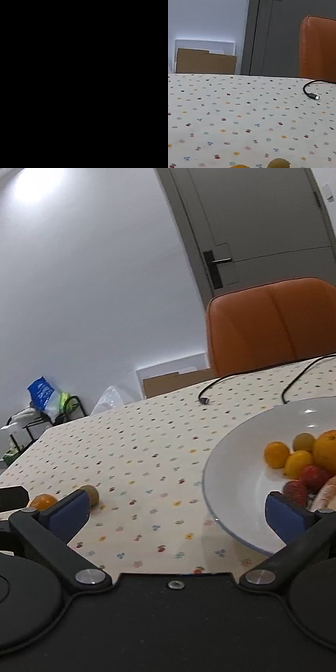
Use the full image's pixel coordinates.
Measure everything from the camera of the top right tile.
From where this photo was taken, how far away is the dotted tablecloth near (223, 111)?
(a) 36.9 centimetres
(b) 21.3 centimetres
a
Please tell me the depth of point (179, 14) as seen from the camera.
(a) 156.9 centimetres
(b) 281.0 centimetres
a
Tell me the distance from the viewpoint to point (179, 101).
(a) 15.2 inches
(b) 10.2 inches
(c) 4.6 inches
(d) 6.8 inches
a
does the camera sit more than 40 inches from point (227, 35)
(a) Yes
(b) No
a
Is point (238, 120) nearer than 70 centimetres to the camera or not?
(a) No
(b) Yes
b
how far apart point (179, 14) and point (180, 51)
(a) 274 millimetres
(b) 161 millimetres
a
